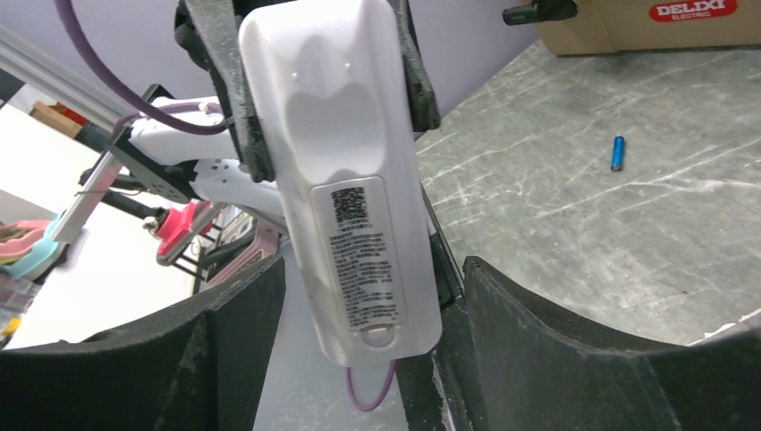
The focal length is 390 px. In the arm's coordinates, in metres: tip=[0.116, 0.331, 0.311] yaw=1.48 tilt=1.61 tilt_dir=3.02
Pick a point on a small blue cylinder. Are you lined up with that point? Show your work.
Small blue cylinder: at (619, 144)
Going straight down, the gripper lands at: (372, 262)
Error right in the picture ≈ 0.116 m
Error up in the picture ≈ 0.273 m
Picture right, in the arm's axes = (cos(yaw), sin(yaw)) = (cos(1.48), sin(1.48)) = (0.091, 0.996)
Picture up, in the arm's axes = (-sin(yaw), cos(yaw)) = (-0.996, 0.091)
Move = error right × picture right + error up × picture up = 0.116 × (0.091, 0.996) + 0.273 × (-0.996, 0.091) = (-0.261, 0.140) m
Target = tip + move = (0.116, 0.331) + (-0.261, 0.140) = (-0.145, 0.471) m
Distance to move = √((-0.261)² + 0.140²) = 0.296 m
Lined up (within 0.02 m)? 0.296 ≥ 0.02, so no
